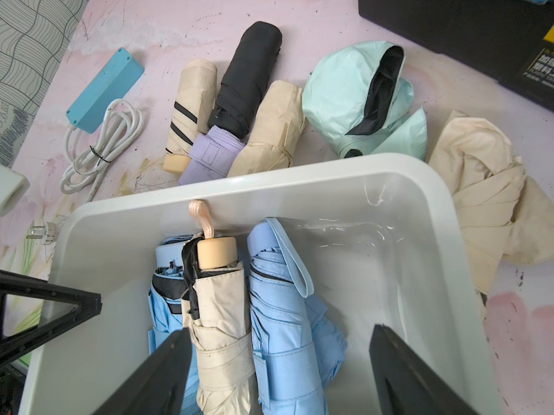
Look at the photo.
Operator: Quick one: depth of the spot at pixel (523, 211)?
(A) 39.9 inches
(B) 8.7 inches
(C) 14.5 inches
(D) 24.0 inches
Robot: (B) 8.7 inches
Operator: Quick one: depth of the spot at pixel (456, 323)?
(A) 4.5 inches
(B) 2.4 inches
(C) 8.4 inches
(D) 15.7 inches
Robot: (A) 4.5 inches
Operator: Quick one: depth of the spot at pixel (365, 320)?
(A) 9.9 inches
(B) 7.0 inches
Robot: (A) 9.9 inches
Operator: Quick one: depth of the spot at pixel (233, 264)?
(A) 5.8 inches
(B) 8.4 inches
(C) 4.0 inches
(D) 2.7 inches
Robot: (B) 8.4 inches
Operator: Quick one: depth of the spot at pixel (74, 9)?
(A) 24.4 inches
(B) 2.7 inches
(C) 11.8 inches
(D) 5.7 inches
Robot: (A) 24.4 inches
